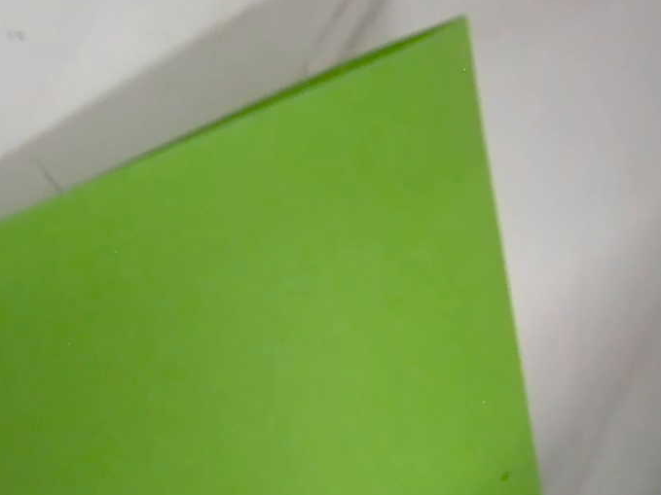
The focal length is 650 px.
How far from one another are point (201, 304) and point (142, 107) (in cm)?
2.4

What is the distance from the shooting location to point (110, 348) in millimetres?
78

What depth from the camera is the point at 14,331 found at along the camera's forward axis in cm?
7.1

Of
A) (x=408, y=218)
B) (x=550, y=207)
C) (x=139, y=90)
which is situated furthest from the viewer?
(x=550, y=207)

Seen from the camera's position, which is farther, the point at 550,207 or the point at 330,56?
the point at 550,207

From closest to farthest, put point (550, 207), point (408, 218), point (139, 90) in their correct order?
point (139, 90) → point (408, 218) → point (550, 207)

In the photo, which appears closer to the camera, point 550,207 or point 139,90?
point 139,90

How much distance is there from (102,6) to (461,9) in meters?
0.059

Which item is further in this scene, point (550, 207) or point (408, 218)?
point (550, 207)

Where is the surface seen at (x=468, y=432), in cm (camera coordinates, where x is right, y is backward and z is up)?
(2.3, -11.6, -3.0)

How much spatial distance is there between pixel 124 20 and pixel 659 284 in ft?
0.398

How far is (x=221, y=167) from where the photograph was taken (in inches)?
3.41

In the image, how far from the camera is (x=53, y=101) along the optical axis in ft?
0.245

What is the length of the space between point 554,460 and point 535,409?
12mm

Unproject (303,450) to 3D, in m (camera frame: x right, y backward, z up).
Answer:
(-0.004, -0.096, -0.028)

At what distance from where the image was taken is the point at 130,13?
81mm

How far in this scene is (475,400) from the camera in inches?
4.61

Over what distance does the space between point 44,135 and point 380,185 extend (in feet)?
0.162

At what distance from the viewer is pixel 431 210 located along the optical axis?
0.360ft

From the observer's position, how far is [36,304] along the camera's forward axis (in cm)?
7.3

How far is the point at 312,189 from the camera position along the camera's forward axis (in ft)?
0.313

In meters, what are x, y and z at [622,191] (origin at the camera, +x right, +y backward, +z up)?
(0.054, -0.143, 0.009)
